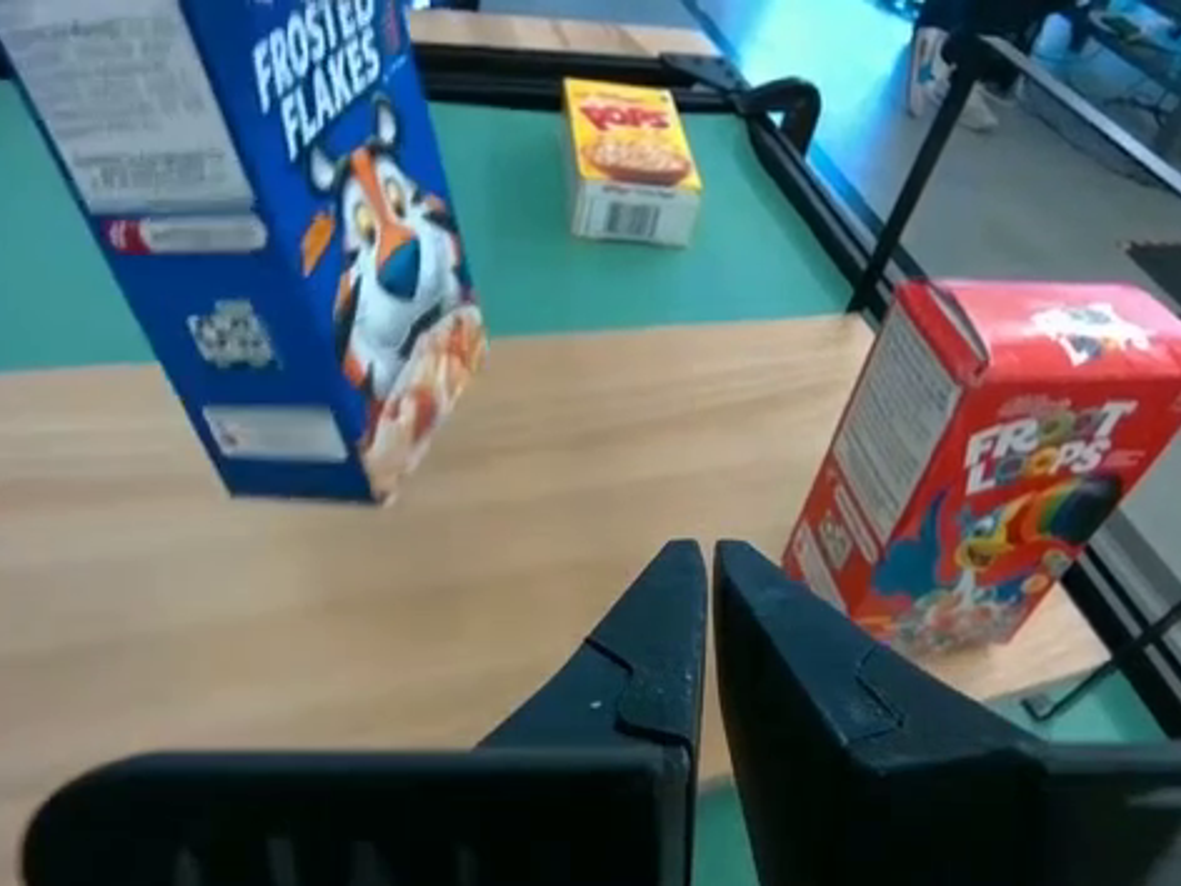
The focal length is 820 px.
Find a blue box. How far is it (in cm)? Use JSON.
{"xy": [231, 111], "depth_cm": 13.4}
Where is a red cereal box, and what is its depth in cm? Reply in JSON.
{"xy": [1032, 386], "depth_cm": 18.8}
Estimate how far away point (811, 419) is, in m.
0.35
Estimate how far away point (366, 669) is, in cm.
24.2
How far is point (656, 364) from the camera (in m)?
0.36
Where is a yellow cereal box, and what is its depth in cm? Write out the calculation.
Pixel: (631, 161)
Edges: (569, 161), (694, 161)
Apparent size = 694 - 569 = 125 px
Real size: about 7.5 cm
Distance from the camera = focal length * real size / apparent size = 820 * 7.5 / 125 = 49.2 cm
